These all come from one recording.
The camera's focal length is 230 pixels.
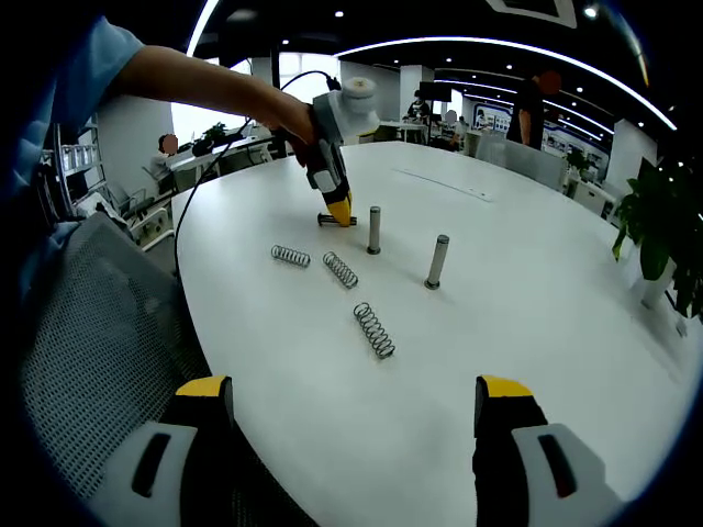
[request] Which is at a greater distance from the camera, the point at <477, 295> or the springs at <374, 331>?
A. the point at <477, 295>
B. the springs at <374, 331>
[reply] A
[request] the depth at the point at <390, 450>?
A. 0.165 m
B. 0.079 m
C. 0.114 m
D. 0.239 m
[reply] C
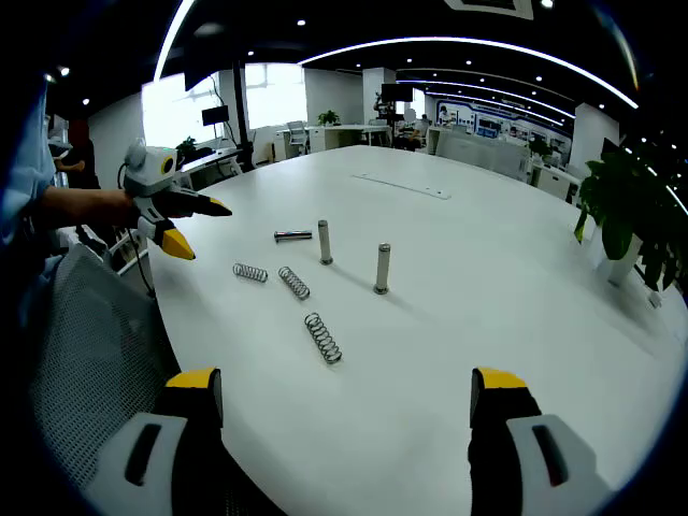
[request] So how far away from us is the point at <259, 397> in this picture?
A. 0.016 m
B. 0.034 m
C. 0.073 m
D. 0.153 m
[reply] D
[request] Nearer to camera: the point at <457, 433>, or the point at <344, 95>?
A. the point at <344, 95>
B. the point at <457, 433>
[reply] B
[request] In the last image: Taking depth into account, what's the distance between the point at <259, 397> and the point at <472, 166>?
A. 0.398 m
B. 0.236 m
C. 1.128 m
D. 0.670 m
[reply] C
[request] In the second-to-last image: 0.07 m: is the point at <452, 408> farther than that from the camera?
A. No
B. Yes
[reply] B
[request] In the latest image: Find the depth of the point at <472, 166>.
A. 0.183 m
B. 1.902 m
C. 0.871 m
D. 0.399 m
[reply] C
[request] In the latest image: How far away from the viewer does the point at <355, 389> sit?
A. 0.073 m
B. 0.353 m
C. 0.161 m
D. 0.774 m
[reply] C
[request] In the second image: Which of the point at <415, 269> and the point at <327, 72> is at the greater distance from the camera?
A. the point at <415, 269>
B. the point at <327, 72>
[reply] B
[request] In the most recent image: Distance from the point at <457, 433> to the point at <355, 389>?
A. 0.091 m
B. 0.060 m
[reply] A
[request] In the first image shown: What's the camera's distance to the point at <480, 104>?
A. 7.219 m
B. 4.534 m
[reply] B
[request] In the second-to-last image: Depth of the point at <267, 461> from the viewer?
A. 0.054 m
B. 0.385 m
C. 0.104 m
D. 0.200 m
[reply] C
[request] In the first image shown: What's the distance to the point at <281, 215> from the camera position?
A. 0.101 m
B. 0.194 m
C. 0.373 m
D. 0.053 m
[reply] C
